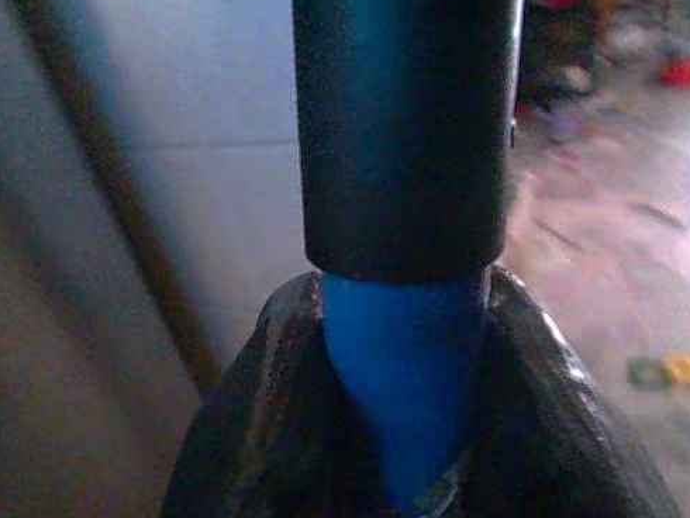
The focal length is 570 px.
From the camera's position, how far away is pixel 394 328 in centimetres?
6.3

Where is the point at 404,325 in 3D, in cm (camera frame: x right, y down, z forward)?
(0.7, 0.7, 6.3)

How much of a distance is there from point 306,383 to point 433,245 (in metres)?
0.02

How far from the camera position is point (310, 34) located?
60 millimetres

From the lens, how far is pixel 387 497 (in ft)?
0.24

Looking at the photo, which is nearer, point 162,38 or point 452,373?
point 452,373

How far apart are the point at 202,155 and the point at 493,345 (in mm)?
641

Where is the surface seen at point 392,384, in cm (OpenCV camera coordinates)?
(0.6, 1.5, 6.6)

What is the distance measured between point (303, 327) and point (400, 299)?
0.01 metres

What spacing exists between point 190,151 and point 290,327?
25.37 inches

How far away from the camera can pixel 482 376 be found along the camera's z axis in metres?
0.07

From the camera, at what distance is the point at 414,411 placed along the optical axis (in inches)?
2.65

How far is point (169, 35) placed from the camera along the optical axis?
1.977 ft

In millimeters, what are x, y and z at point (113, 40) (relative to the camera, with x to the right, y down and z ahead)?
(-245, -232, 609)

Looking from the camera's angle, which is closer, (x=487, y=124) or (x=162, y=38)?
(x=487, y=124)

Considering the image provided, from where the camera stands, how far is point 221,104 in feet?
2.01

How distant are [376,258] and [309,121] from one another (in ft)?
0.06

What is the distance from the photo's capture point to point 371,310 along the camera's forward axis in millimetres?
64

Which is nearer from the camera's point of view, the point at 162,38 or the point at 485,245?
the point at 485,245

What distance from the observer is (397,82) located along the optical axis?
0.06 m

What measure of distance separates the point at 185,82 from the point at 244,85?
0.08 m
